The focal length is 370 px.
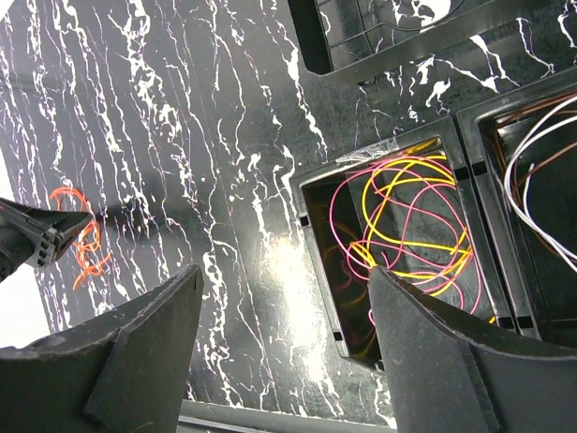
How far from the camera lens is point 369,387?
1.150 ft

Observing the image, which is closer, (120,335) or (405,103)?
(120,335)

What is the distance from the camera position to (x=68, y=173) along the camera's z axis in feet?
2.02

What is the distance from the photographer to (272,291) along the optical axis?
40.1 centimetres

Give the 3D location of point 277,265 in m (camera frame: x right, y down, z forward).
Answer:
(-0.011, 0.053, 0.392)

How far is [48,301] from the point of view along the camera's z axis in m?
0.74

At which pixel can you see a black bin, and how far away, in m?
[313, 240], 0.271 m

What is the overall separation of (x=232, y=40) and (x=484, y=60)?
24.4 cm

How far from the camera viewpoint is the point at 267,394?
1.410ft

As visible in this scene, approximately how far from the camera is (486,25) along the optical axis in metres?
0.24

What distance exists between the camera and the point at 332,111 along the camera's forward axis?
332mm

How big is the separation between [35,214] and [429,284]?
52.1cm

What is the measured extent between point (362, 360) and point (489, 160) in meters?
0.17

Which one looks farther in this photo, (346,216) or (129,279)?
(129,279)

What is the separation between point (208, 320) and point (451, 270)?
12.15 inches

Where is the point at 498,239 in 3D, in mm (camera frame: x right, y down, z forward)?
(116, 13, 201)

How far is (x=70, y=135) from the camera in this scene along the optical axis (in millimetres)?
594

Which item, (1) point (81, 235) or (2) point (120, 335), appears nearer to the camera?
(2) point (120, 335)
